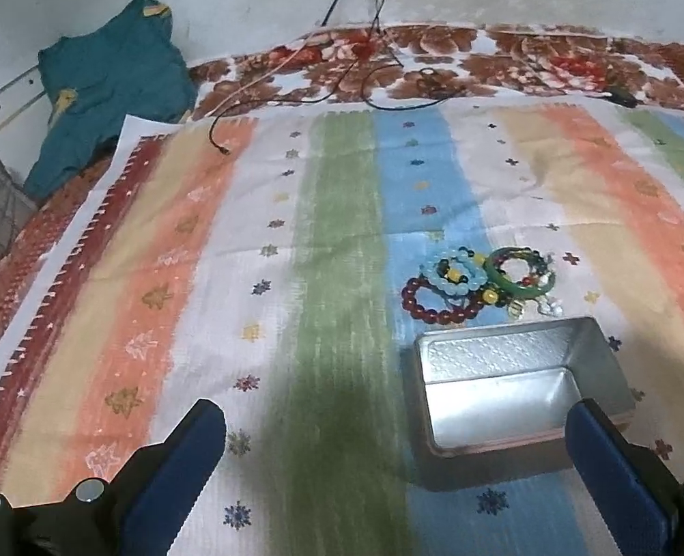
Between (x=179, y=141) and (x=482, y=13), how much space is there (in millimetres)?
794

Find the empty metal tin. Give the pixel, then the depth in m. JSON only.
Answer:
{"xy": [515, 394], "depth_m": 0.300}

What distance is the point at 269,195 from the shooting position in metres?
0.560

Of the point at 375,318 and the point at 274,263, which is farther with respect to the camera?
the point at 274,263

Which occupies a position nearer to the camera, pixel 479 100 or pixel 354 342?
pixel 354 342

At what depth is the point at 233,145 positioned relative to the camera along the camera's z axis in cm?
69.2

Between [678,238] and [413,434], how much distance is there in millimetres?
414

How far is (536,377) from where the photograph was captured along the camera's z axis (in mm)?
306

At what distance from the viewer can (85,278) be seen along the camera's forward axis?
0.494m

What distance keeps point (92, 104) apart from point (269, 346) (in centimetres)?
74.6

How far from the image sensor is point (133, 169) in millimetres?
697

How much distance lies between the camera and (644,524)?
55mm

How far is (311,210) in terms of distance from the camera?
1.712 feet

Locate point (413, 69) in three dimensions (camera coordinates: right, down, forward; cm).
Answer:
(14.7, -46.4, 84.2)

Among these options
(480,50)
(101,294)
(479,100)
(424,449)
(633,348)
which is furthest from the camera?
(480,50)

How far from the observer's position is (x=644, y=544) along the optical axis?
5.3 centimetres

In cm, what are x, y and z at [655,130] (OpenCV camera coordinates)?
(59.4, -29.4, 60.8)

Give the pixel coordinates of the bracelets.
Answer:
(480, 285)

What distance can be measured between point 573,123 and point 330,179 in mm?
452
